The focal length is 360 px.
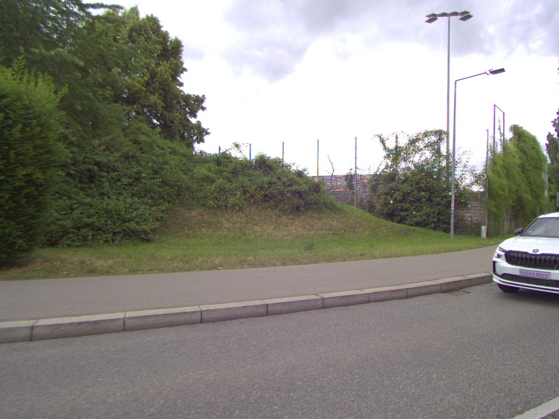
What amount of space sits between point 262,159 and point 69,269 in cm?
1380

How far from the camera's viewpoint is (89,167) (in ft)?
46.3

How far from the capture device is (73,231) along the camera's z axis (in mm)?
12131

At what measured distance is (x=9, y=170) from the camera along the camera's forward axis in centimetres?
769

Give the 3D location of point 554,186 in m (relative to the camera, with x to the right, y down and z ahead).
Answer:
(39.75, -3.24, 49.26)

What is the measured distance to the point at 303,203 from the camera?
19.1 meters

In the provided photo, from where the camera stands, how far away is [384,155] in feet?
71.5

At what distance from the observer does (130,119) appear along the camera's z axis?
19.4 meters

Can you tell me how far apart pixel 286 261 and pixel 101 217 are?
7693 millimetres

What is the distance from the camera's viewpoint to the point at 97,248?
32.7ft

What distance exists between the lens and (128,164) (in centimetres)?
1579

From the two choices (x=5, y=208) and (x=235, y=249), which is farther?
(x=235, y=249)

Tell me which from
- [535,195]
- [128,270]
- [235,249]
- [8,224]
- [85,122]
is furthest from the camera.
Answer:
[535,195]

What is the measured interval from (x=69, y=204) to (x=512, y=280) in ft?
44.8

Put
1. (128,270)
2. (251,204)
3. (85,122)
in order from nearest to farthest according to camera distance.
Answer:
(128,270)
(85,122)
(251,204)

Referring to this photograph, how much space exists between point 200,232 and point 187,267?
25.2 ft

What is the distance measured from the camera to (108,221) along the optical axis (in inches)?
520

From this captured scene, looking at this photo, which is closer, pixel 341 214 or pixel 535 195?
pixel 341 214

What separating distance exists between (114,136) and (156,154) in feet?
5.69

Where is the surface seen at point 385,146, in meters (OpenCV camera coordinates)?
(6.57, -3.76, 21.83)

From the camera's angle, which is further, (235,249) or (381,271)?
(235,249)

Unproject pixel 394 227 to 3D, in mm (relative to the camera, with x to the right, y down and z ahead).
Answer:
(6084, 911, 18564)

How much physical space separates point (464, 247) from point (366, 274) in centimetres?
712
